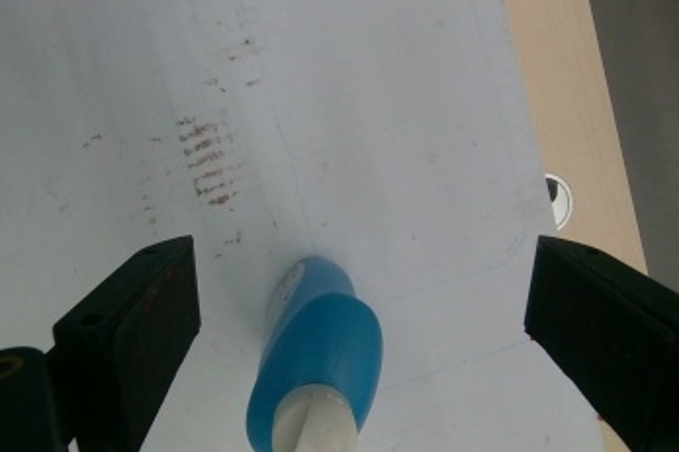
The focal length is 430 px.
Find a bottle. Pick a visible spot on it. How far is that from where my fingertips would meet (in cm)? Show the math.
Where the fingertips would meet: pixel (356, 258), depth ≈ 11.2 cm
Bottle: pixel (312, 396), depth ≈ 16.2 cm
Ahead = object depth − fingertip depth = 16.2 − 11.2 = 5.0 cm
Right of the fingertips ≈ -1.3 cm
Down from the fingertips ≈ 5.5 cm
Straight-line distance = √(ahead² + right² + down²) = √(5.0² + (-1.3)² + 5.5²) = 7.5 cm
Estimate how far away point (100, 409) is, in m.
0.07
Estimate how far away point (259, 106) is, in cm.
33.5
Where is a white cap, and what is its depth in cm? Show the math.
Pixel: (316, 425)
Edge pixels: (274, 426), (355, 426)
Apparent size = 355 − 274 = 81 px
Real size ≈ 3.0 cm
Distance = focal length × real size ÷ apparent size = 430 × 3.0 ÷ 81 = 15.9 cm
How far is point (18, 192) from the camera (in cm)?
32.5
